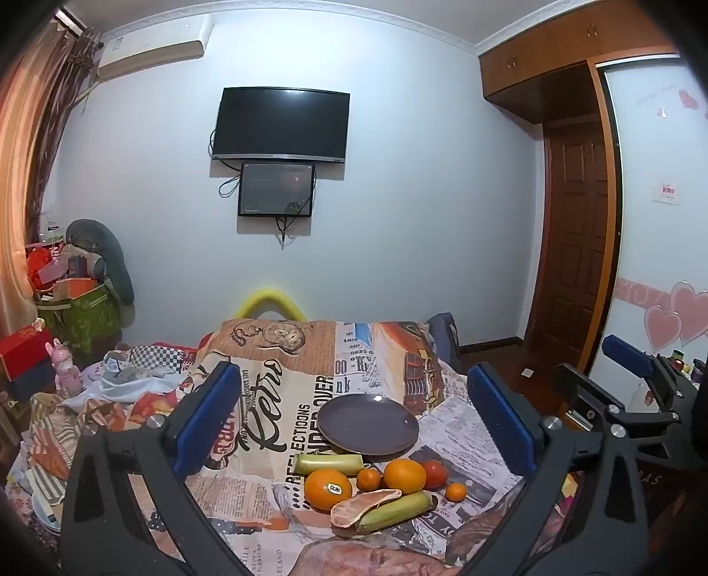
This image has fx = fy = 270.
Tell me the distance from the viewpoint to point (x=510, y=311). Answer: Point (x=510, y=311) sits 208.9 centimetres from the camera.
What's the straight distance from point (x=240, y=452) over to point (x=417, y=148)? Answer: In the real scene, point (x=240, y=452) and point (x=417, y=148) are separated by 173.4 centimetres, point to point.
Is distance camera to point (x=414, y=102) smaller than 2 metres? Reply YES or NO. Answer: YES
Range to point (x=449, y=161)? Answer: From the lens, point (x=449, y=161) is about 161.1 centimetres away.
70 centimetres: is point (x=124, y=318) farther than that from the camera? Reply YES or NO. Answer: YES
